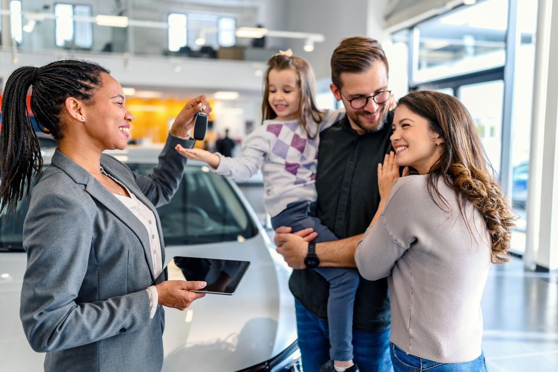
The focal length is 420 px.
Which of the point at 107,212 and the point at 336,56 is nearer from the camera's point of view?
the point at 107,212

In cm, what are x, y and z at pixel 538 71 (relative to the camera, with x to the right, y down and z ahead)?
(270, -119, 439)

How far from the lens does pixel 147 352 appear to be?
1104mm

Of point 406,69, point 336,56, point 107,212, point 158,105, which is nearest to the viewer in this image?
point 107,212

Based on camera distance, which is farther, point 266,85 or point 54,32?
point 54,32

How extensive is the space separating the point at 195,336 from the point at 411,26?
7.04 metres

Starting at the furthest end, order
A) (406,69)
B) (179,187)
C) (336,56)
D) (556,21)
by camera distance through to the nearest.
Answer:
(406,69) → (556,21) → (179,187) → (336,56)

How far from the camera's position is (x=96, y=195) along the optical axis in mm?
998

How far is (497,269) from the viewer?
4.82m

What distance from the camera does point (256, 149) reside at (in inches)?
66.4

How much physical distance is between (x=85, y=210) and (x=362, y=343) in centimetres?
99

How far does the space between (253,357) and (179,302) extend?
0.52 m

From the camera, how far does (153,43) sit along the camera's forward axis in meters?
10.8

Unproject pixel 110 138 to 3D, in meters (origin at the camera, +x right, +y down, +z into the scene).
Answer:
(-0.43, -0.12, 1.07)

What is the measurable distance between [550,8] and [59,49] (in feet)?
31.0

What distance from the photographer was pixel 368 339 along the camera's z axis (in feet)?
4.66

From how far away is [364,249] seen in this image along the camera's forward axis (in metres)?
1.19

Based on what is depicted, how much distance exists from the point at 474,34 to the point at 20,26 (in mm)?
9131

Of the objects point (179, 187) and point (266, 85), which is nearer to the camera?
point (266, 85)

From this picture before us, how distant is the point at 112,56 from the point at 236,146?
4.28m

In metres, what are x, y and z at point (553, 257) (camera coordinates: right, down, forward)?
(2.89, 0.75, 4.45)

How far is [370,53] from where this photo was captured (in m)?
1.34

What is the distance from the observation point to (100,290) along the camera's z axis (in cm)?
101
